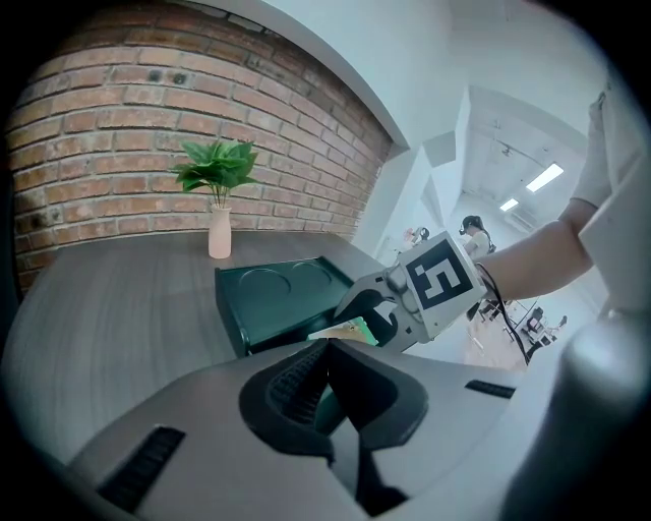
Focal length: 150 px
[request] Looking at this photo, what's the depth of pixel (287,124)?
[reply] It's 42.0 cm away.
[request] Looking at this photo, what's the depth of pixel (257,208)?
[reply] It's 53.7 cm away.
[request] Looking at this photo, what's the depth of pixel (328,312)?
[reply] It's 23.5 cm away.
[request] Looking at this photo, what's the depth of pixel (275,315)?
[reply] It's 19.2 cm away.
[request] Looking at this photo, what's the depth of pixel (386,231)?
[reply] It's 97.4 cm away.
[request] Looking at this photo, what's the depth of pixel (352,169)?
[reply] It's 74.0 cm away.
